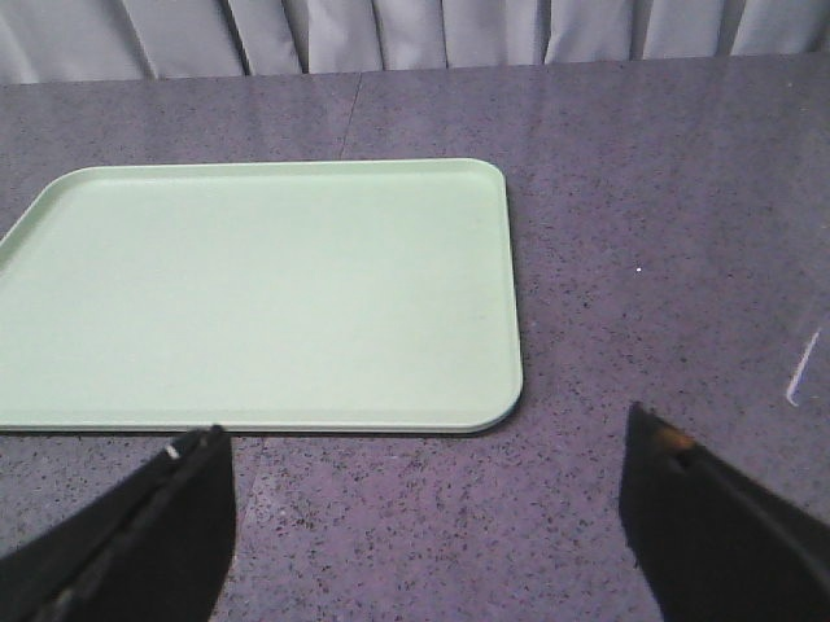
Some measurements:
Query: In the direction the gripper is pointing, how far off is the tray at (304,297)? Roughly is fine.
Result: 0.30 m more.
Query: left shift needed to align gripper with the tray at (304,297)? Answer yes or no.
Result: Yes
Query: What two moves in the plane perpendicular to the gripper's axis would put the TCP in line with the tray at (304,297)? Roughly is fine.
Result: The gripper should go 0.08 m left and 0.08 m down.
